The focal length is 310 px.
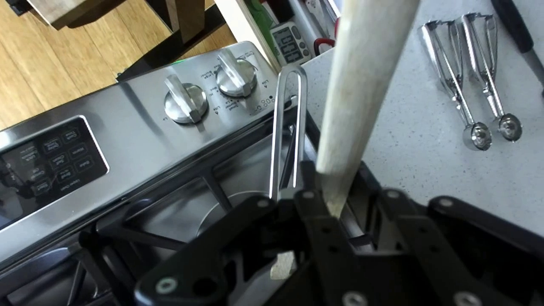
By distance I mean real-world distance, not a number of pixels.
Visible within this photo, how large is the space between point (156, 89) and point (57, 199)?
165 millimetres

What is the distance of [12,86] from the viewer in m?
1.127

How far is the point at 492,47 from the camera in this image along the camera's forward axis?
48.6 cm

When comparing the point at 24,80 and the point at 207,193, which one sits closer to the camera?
the point at 207,193

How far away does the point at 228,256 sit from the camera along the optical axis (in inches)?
3.91

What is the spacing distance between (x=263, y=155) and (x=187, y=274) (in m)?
0.323

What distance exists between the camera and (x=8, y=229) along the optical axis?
33.0 centimetres

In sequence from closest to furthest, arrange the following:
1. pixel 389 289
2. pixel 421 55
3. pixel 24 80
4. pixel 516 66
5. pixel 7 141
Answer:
pixel 389 289, pixel 7 141, pixel 421 55, pixel 516 66, pixel 24 80

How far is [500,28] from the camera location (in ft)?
1.649

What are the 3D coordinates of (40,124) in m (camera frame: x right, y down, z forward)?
(-0.274, -0.034, 0.366)

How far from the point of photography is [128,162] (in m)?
0.359

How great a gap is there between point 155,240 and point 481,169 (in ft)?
1.567

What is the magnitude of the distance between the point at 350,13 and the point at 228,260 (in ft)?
0.285

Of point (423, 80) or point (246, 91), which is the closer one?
point (246, 91)

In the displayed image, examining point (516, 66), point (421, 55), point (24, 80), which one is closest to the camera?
point (421, 55)

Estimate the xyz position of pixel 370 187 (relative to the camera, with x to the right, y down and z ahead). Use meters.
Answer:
(0.046, 0.016, 0.147)

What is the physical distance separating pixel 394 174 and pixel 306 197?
1.176ft

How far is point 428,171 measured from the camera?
0.463m

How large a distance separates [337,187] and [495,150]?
18.04 inches

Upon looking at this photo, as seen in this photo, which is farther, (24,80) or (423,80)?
(24,80)

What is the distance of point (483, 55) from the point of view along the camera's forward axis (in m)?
0.475

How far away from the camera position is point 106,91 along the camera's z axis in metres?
0.382

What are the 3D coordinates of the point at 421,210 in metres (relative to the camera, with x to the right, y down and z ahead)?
(0.059, 0.023, 0.124)
